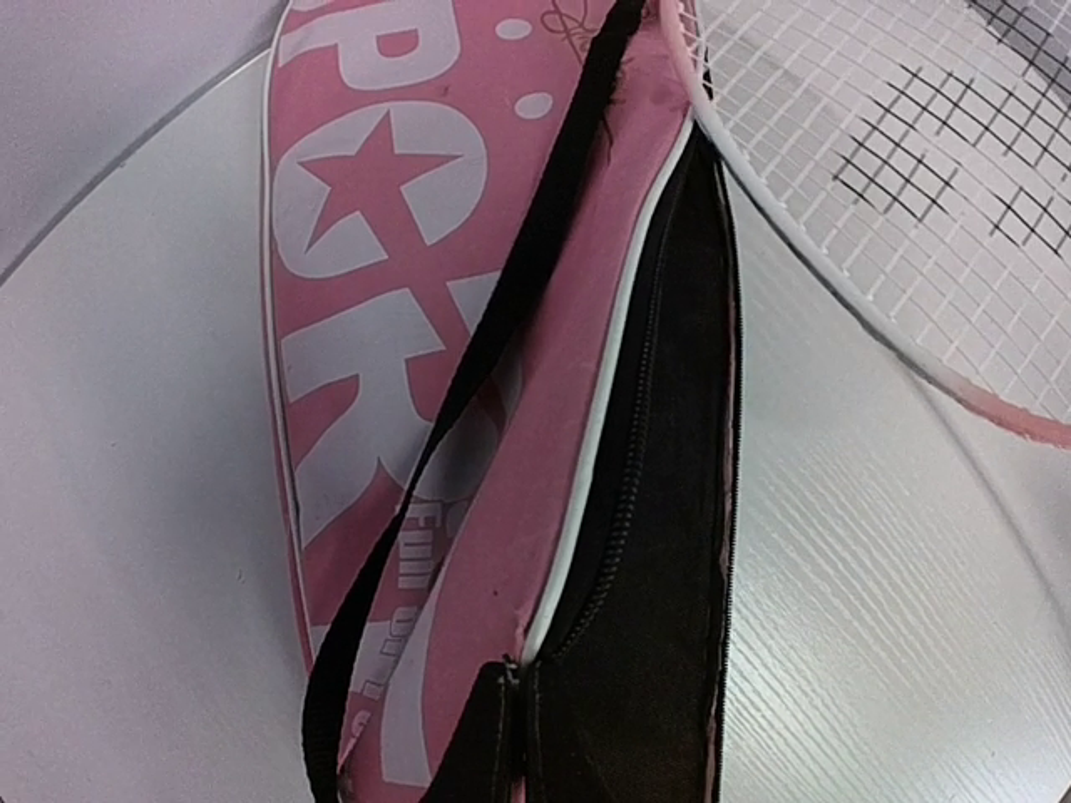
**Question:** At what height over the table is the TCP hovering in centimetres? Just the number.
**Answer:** 13.3

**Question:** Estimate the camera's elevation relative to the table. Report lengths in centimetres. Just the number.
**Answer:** 23.5

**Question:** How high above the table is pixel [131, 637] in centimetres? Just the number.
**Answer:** 0.0

